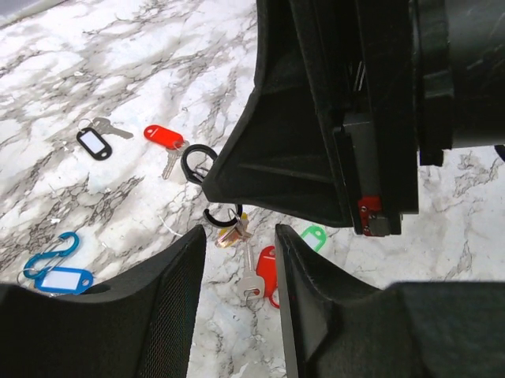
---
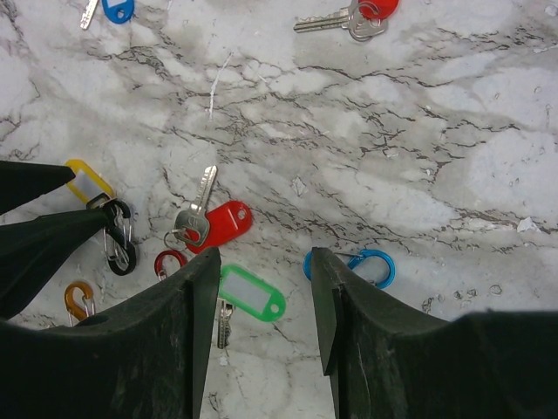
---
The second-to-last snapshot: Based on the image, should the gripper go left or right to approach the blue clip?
left

